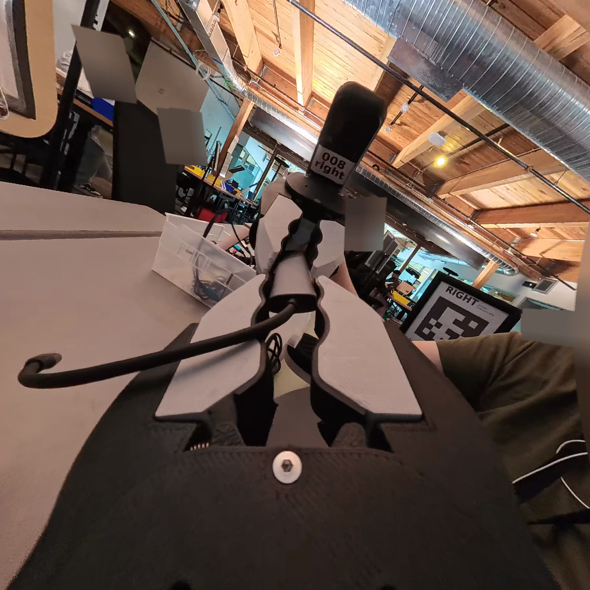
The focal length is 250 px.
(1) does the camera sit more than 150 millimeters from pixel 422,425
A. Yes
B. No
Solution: B
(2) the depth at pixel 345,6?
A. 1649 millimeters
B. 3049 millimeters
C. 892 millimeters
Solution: B
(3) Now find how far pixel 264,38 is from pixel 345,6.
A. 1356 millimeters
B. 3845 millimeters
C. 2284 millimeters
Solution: C
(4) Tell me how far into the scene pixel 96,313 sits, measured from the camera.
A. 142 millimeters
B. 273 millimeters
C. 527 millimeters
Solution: B
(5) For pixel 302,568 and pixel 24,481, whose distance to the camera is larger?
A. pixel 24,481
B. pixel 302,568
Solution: A
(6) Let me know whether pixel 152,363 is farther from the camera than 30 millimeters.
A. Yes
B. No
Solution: A
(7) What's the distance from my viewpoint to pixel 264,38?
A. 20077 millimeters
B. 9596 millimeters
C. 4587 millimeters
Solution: C
